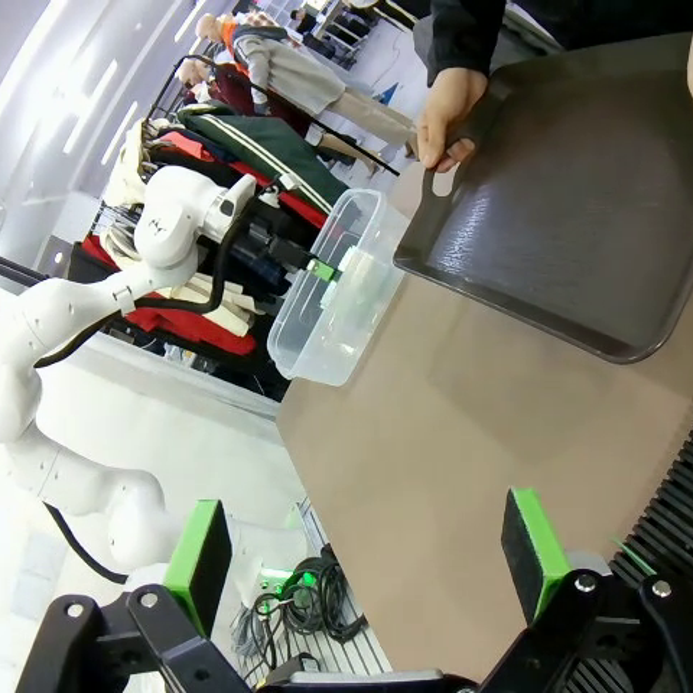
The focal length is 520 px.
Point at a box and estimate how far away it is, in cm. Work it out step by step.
Pixel: (329, 296)
Edge pixels: (296, 378), (388, 205)
Size in the image = √((388 - 296)² + (378 - 205)²) = 196 px
Actual size ≈ 29.9 cm
Distance = focal length · actual size / size in the image = 520 · 29.9 / 196 = 79.3 cm
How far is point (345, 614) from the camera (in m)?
0.836
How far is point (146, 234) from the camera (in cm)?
75.9
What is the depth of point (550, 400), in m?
0.477
